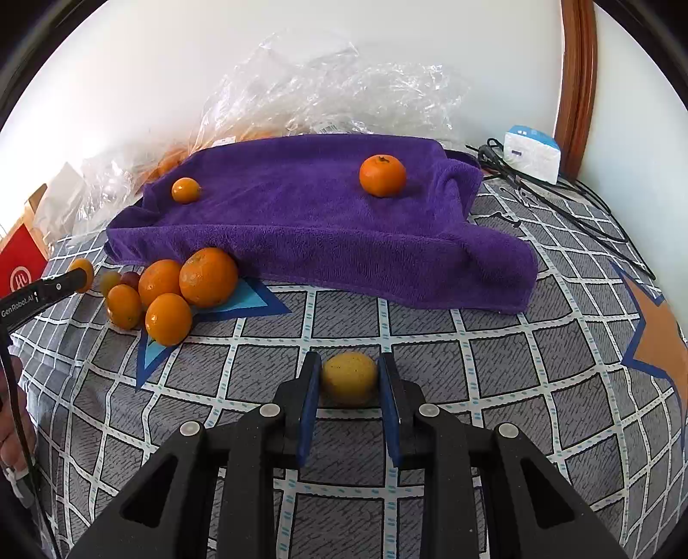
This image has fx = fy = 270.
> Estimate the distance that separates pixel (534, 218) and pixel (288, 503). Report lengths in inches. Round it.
About 11 in
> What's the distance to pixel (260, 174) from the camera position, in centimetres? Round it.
About 28 cm
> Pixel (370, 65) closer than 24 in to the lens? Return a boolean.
True
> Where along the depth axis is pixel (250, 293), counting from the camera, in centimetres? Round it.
About 16 cm
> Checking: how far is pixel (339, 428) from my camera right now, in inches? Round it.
About 4 in
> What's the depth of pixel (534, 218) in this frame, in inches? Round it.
About 8 in
